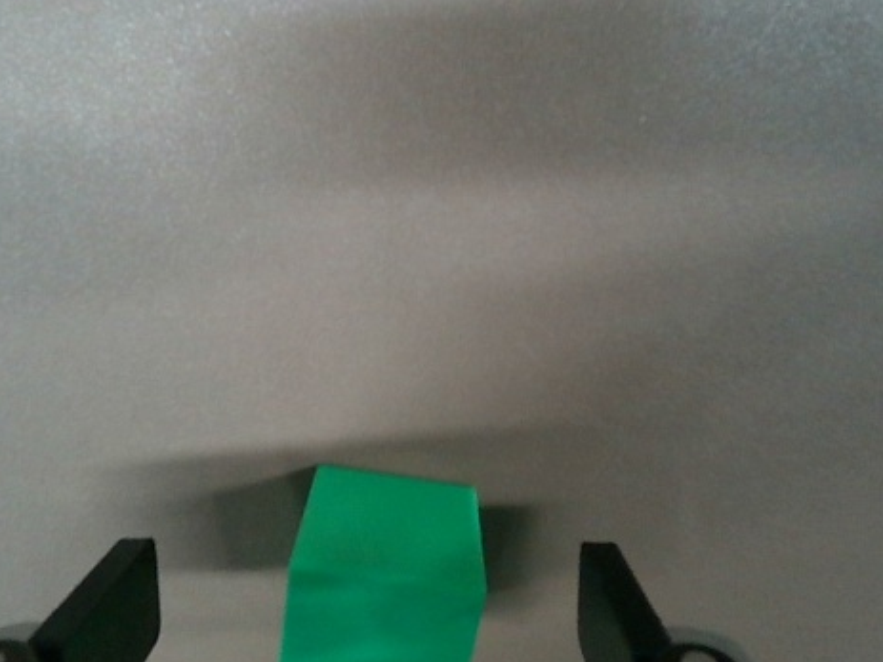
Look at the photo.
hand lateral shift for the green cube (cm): right 0.5
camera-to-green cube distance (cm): 12.8
